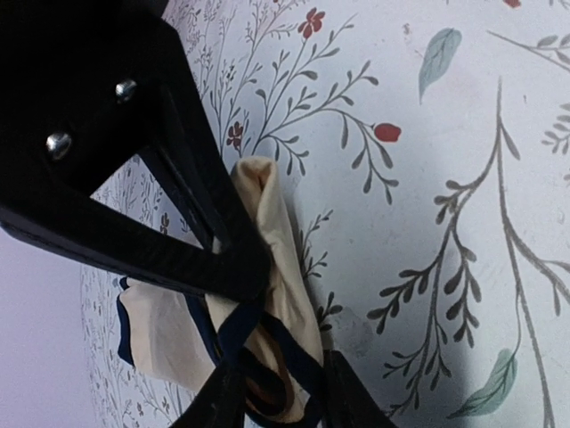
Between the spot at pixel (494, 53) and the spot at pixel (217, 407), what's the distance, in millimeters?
129
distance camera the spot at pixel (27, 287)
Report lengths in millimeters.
408
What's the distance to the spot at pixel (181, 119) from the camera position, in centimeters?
7.3
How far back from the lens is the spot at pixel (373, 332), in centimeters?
9.3
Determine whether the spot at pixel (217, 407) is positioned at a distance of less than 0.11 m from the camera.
Yes
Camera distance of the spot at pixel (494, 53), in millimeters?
72
